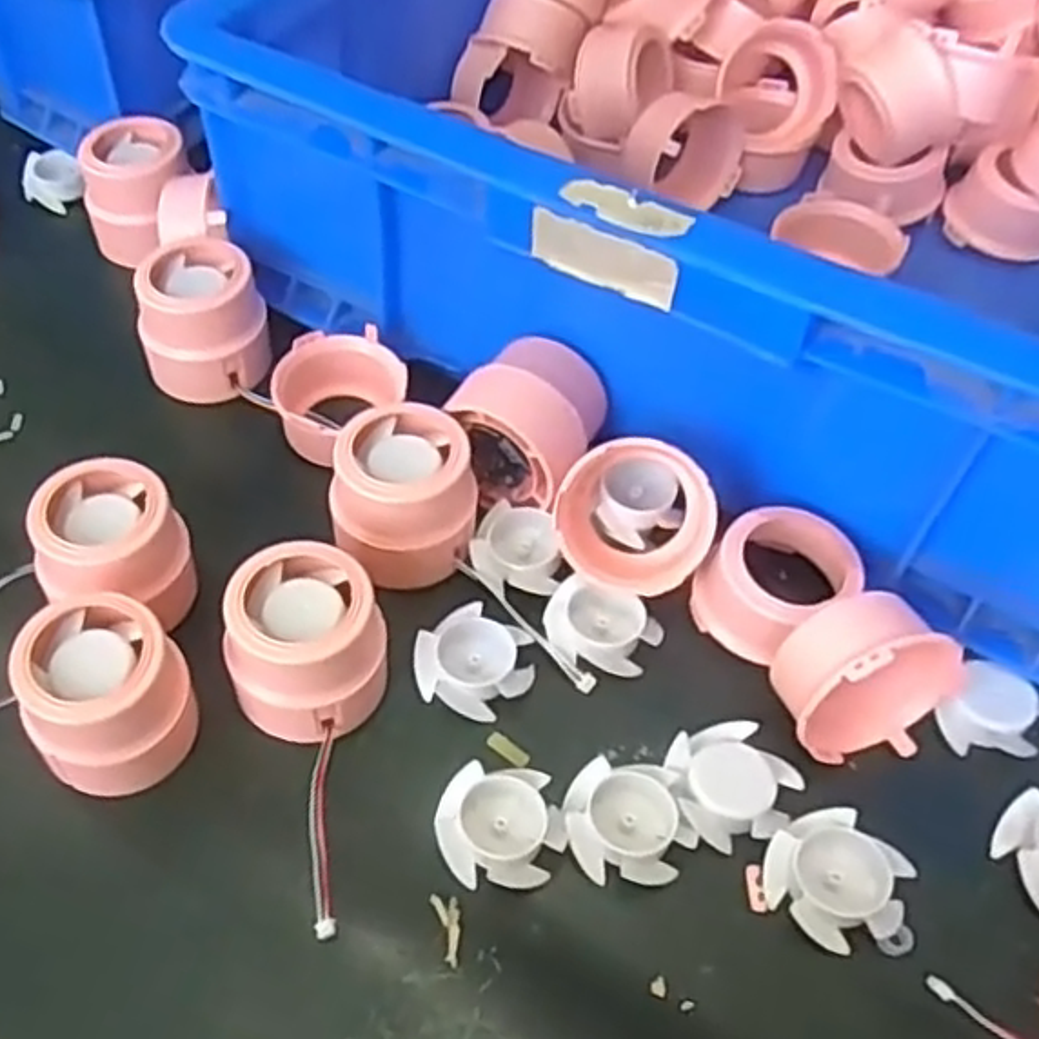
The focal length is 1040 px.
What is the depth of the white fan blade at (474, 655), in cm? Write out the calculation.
Endpoints: (413, 671), (534, 671)
Actual size ≈ 4.3 cm
Size in the image = 534 − 413 = 121 px
Depth = focal length × actual size / size in the image = 1040 × 4.3 / 121 = 37.0 cm
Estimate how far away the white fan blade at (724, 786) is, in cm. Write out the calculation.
Endpoints: (680, 732), (769, 838)
Actual size ≈ 4.4 cm
Size in the image = √((769 − 680)² + (838 − 732)²) = 138 px
Depth = focal length × actual size / size in the image = 1040 × 4.4 / 138 = 33.2 cm
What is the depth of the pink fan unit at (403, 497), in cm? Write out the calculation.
Endpoints: (403, 402), (403, 591)
Actual size ≈ 6.9 cm
Size in the image = 591 − 402 = 189 px
Depth = focal length × actual size / size in the image = 1040 × 6.9 / 189 = 38.0 cm
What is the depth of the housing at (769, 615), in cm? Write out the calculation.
Endpoints: (701, 632), (835, 525)
Actual size ≈ 6.0 cm
Size in the image = √((835 − 701)² + (632 − 525)²) = 171 px
Depth = focal length × actual size / size in the image = 1040 × 6.0 / 171 = 36.5 cm
